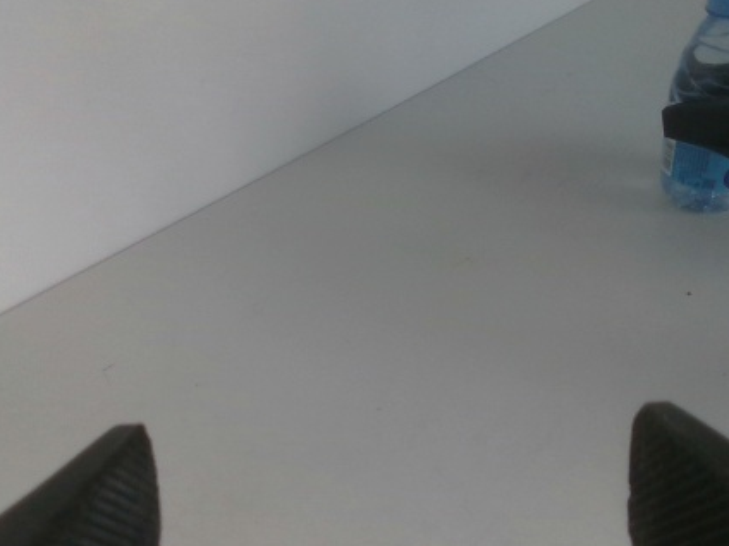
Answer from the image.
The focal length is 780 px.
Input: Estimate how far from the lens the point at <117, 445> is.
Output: around 4.1 inches
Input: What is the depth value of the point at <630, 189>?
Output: around 23.7 inches
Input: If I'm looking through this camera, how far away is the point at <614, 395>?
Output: around 18.8 inches
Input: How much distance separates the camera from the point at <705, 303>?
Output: around 20.1 inches
